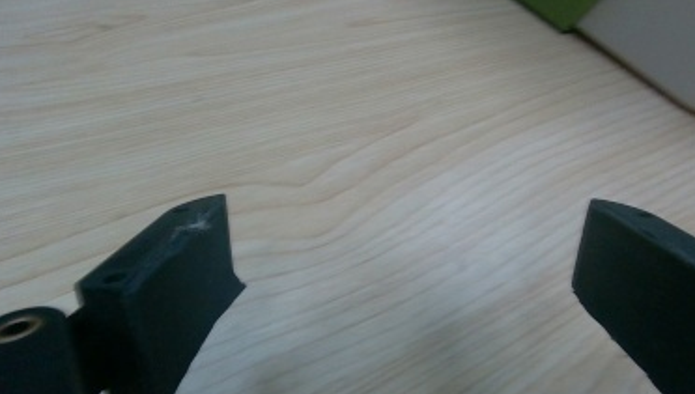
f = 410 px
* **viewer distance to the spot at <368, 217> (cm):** 15.0
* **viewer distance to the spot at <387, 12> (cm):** 25.2
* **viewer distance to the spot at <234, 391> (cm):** 11.2
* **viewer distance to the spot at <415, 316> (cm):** 12.6
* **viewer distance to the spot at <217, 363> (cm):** 11.7
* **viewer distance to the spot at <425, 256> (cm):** 14.0
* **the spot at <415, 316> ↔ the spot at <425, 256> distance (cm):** 2.2
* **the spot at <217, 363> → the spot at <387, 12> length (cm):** 22.0
